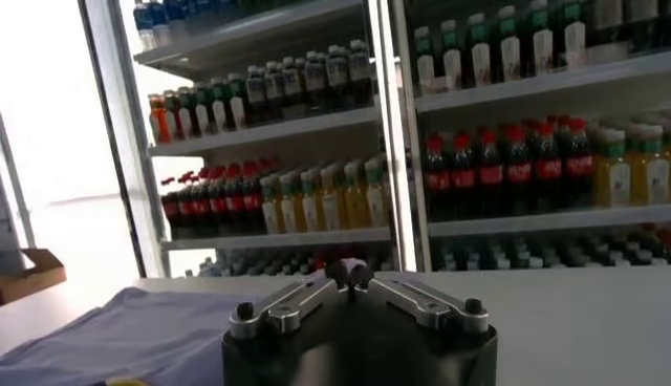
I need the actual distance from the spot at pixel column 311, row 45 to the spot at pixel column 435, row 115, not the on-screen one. 20.9 inches
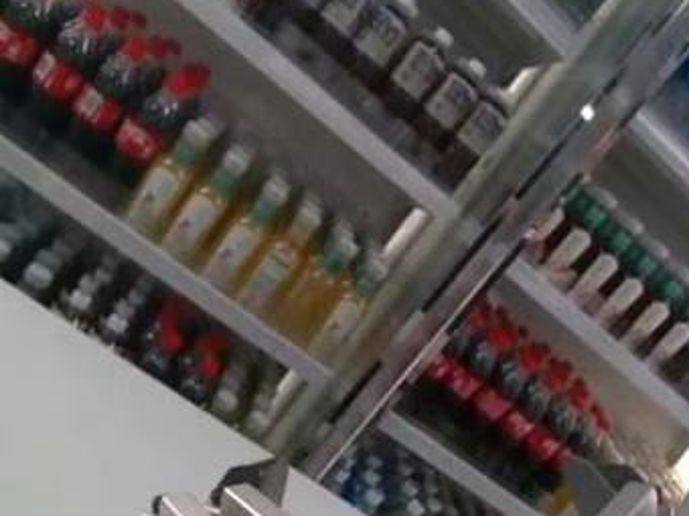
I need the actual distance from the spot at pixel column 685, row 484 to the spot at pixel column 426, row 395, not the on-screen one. 35.0 inches
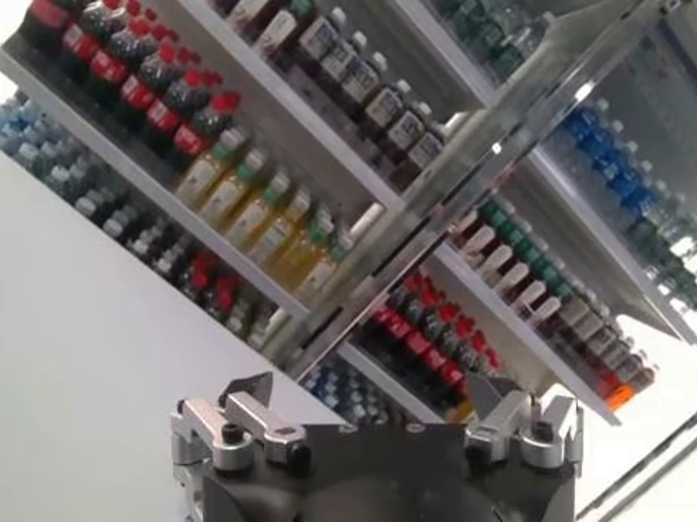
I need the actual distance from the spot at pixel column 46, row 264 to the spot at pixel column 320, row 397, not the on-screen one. 36.4 inches
